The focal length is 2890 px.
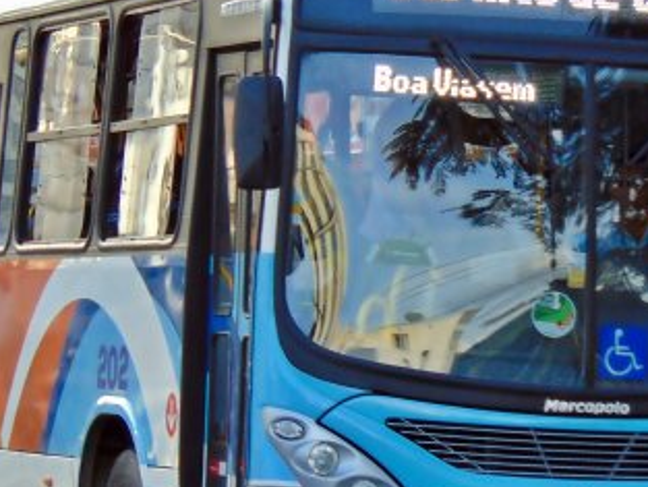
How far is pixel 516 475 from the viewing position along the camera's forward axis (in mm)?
10769

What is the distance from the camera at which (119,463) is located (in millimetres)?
12457

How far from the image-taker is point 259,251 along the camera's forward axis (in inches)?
431

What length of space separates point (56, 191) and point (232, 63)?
6.68ft

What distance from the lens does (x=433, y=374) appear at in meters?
10.8

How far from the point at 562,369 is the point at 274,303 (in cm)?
111

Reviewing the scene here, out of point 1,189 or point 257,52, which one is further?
point 1,189

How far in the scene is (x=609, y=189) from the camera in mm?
11120

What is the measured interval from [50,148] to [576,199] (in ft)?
10.8

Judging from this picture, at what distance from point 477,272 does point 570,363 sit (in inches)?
19.4

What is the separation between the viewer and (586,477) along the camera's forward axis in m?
10.8

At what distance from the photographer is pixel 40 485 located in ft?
43.7

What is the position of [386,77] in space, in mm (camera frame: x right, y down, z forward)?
(236, -629, 11000)

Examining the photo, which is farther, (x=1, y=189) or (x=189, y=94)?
(x=1, y=189)

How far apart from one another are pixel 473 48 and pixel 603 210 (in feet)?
2.61

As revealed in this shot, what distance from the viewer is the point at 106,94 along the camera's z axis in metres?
12.8

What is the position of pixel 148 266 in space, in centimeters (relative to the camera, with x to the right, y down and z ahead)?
(-74, 10, 1217)

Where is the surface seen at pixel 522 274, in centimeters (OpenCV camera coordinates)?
(75, 12, 1096)

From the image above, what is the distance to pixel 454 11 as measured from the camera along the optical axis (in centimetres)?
1112

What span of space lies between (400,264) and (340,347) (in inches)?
15.3
